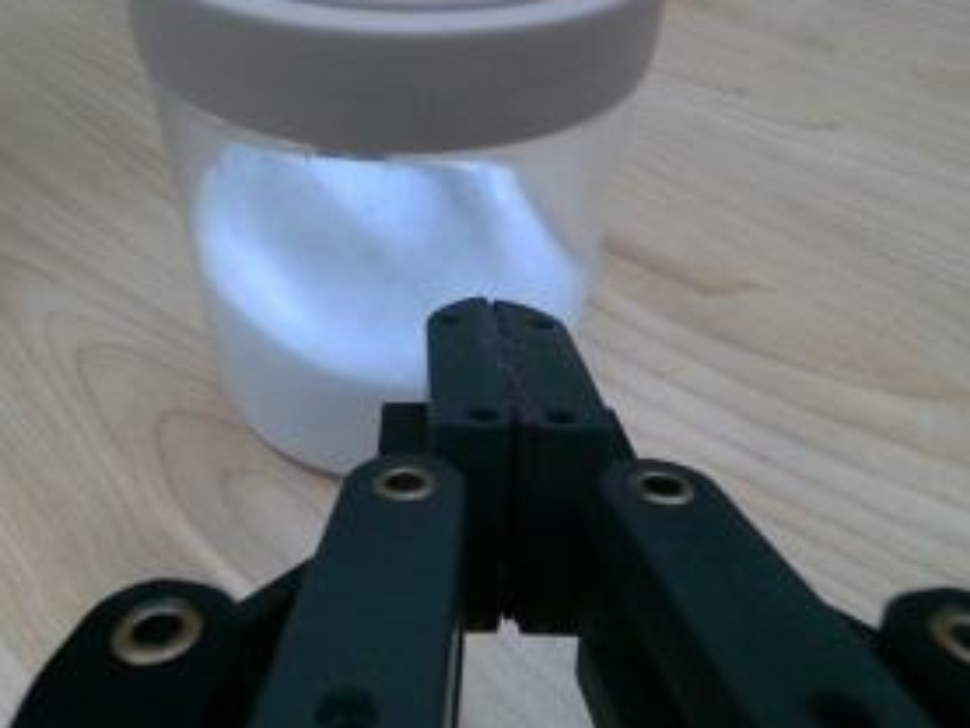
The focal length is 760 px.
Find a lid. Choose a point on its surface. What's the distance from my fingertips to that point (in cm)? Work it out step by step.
Where the fingertips would meet: pixel (486, 383), depth ≈ 11.2 cm
Lid: pixel (362, 64), depth ≈ 8.6 cm
Forward = object depth − fingertip depth = 8.6 − 11.2 = -2.6 cm
Right of the fingertips ≈ -1.6 cm
Down from the fingertips ≈ -3.8 cm
Total distance = √(forward² + right² + down²) = √((-2.6)² + (-1.6)² + (-3.8)²) = 4.9 cm
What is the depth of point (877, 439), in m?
0.163
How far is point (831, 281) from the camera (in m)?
0.198
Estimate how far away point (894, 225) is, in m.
0.216
